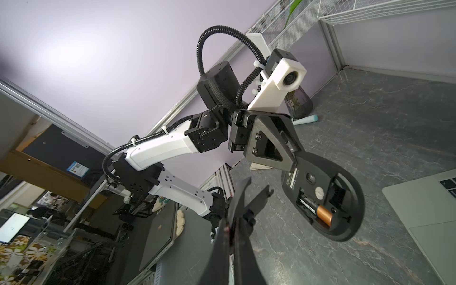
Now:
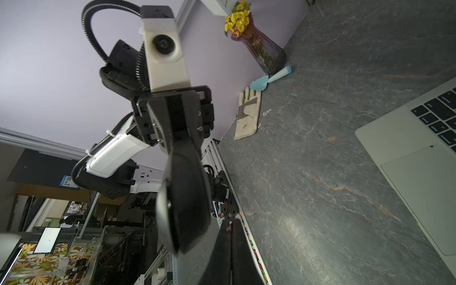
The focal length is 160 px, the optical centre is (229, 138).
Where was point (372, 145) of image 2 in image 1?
[399, 206]
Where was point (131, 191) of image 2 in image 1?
[151, 191]
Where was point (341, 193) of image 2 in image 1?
[365, 248]
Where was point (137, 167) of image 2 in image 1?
[163, 169]
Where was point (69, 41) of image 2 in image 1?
[133, 46]
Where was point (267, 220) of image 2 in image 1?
[278, 260]
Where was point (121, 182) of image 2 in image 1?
[148, 180]
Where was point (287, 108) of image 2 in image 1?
[310, 152]
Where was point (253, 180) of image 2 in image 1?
[266, 214]
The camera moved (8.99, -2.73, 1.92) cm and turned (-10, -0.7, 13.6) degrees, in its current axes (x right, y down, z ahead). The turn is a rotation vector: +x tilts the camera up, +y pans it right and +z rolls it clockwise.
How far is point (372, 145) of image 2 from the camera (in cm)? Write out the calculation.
Same point in image 1: (399, 206)
Lens distortion: small
Without the rotation = (399, 206) rotated by (10, 0.7, -13.6) degrees = (405, 136)
Shift in x = 405 − 372 = 33 px
Pixels from centre = 405 − 229 = 176 px
Depth = (focal length × move right − pixels from centre × move ahead) / shift = (160 × 8.99 − 176 × 1.92) / 33 = (1438.4 − 337.92) / 33 = 1100.48 / 33 = 33.3 cm
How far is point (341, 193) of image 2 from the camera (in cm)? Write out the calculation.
Same point in image 1: (365, 248)
Lens distortion: small, but non-square pixels can throw off triangulation
Estimated depth ≈ 34.7 cm
